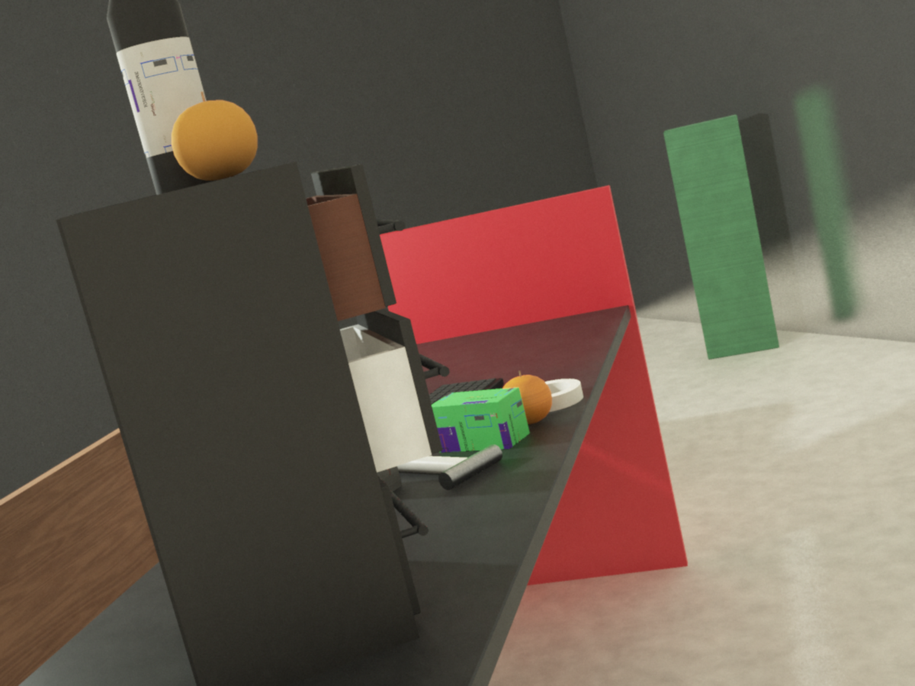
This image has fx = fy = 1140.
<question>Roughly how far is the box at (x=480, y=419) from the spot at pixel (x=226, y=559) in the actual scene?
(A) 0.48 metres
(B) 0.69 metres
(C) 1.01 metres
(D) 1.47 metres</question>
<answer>B</answer>
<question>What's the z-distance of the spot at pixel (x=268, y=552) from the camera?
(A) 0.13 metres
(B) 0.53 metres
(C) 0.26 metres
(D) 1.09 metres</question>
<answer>D</answer>
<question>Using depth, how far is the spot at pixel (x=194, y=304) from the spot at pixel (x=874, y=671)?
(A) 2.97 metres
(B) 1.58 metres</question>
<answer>B</answer>
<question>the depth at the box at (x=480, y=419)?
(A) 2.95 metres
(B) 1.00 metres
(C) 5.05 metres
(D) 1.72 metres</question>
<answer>D</answer>
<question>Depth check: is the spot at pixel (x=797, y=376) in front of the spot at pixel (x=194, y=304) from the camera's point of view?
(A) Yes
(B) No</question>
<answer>B</answer>
